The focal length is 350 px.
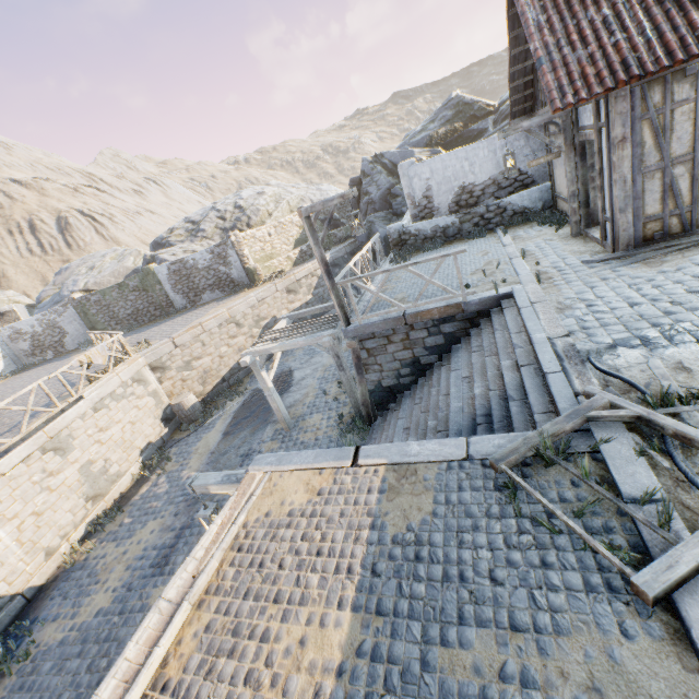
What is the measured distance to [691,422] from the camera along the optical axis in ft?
10.7

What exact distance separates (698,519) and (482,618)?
1760 millimetres

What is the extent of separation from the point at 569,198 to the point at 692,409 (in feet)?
23.4

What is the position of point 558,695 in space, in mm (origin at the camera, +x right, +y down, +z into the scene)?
(1237, 2044, 2066)

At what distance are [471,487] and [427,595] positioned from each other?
1.11 m

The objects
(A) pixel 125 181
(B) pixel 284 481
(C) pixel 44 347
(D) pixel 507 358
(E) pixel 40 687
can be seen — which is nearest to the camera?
(B) pixel 284 481

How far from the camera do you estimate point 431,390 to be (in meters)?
7.76

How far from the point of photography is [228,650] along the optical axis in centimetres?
294

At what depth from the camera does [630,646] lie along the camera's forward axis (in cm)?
214

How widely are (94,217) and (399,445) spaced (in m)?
61.2

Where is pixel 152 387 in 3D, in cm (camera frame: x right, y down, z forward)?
(-821, 157, 1456)

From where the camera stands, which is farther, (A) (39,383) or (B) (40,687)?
(A) (39,383)

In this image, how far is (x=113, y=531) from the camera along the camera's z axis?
1029 centimetres

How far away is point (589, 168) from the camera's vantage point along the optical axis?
26.9 ft

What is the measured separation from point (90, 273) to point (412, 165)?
984 inches

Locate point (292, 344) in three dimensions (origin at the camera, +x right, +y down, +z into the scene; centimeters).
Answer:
(-165, -14, 1005)

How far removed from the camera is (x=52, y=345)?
79.7 ft

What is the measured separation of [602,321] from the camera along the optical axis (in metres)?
5.24

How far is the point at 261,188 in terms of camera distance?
1320 inches

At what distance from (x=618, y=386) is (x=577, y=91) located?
5368mm

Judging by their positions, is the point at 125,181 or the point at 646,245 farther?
the point at 125,181

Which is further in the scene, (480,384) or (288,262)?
(288,262)

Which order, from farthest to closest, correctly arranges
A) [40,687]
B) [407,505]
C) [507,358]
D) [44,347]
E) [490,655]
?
[44,347] → [40,687] → [507,358] → [407,505] → [490,655]
